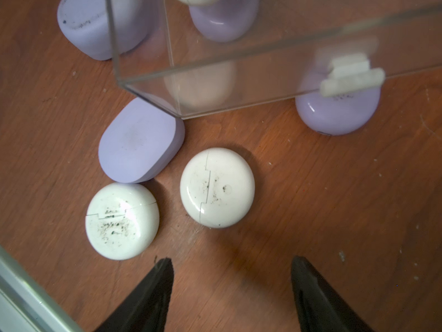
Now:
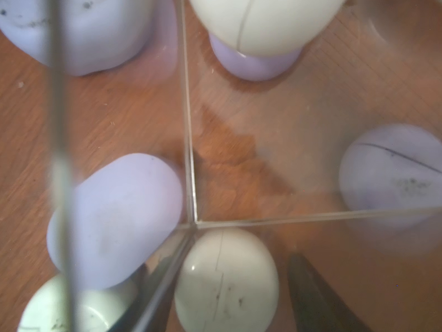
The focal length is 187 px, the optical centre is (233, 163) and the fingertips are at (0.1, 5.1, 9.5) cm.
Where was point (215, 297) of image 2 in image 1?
[206, 186]
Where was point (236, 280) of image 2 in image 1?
[219, 174]
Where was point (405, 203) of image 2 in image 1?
[341, 108]
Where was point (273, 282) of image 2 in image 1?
[250, 179]
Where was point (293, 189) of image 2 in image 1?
[264, 117]
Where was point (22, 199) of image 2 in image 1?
[80, 148]
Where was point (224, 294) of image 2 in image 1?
[212, 184]
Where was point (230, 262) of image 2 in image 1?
[215, 164]
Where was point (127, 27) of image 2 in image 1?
[135, 18]
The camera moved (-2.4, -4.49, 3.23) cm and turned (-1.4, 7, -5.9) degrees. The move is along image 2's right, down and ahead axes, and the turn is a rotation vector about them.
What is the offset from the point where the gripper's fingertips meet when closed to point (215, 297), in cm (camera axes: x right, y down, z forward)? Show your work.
In image 1: (206, 186)
Lens distortion: small
Without the rotation = (206, 186) rotated by (1.4, -7, 5.9) degrees = (180, 178)
Disparity in y = 178 − 297 = -119 px
Pixels from centre = 178 − 163 = 15 px
Depth = (focal length × move down − pixels from centre × move ahead) / disparity = (187 × (-4.49) − 15 × 3.23) / (-119) = (-839.63 − 48.45) / (-119) = -888.08 / (-119) = 7.5 cm
Right of the camera ≈ -0.7 cm
Down from the camera ≈ 5.0 cm
From the fingertips = (right, down, depth) − fingertips = (-0.7, 5.0, 7.5) − (0.1, 5.1, 9.5) = (-0.8, -0.1, -2.0) cm
Would the fingertips close on that exact spot? yes
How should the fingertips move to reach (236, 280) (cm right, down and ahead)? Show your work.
In image 1: (219, 174)
Lens distortion: small
Without the rotation = (219, 174) rotated by (1.4, -7, 5.9) degrees = (195, 167)
Disparity in y = 167 − 280 = -113 px
Pixels from centre = 167 − 163 = 4 px
Depth = (focal length × move down − pixels from centre × move ahead) / disparity = (187 × (-4.49) − 4 × 3.23) / (-113) = (-839.63 − 12.92) / (-113) = -852.55 / (-113) = 7.5 cm
Right of the camera ≈ 0.1 cm
Down from the camera ≈ 4.4 cm
From the fingertips = (right, down, depth) − fingertips = (0.1, 4.4, 7.5) − (0.1, 5.1, 9.5) = (0.0, -0.7, -2.0) cm
Would the fingertips close on that exact spot? maybe
